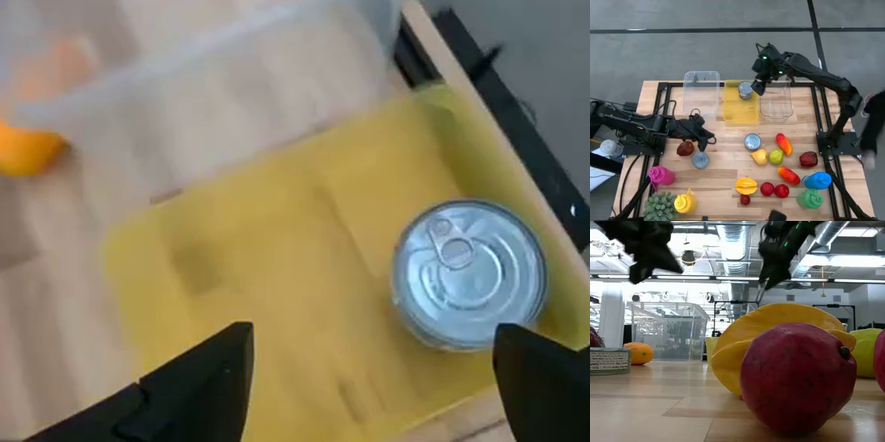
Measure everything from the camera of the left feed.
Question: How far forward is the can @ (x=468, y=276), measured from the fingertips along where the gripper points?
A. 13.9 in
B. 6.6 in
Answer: B

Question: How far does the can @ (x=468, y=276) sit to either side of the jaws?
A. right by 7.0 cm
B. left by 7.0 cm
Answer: A

